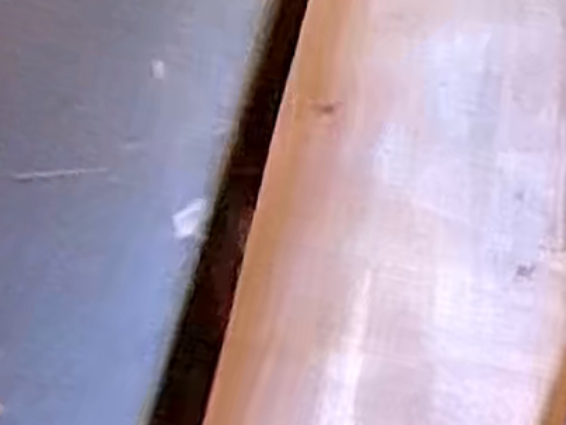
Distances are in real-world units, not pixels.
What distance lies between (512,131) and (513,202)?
72 mm

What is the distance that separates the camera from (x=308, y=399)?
682mm

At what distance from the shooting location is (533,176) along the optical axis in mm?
758

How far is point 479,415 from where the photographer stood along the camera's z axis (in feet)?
2.186

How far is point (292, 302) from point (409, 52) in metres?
0.271

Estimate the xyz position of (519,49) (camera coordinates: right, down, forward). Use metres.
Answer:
(0.208, -0.143, 0.843)

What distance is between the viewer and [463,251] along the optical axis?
2.387 feet

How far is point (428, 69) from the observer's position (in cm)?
84.8

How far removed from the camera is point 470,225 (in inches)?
29.08

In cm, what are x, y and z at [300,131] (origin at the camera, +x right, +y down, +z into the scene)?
(1.7, -7.2, 87.5)

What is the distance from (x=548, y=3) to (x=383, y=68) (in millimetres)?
167

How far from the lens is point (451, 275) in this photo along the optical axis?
2.359 ft

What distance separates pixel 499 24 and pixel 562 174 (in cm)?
18.1

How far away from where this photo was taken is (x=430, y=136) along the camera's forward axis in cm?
79.6

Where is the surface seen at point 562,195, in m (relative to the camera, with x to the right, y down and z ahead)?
(0.217, -0.013, 0.747)

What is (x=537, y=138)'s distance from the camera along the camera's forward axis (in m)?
0.779
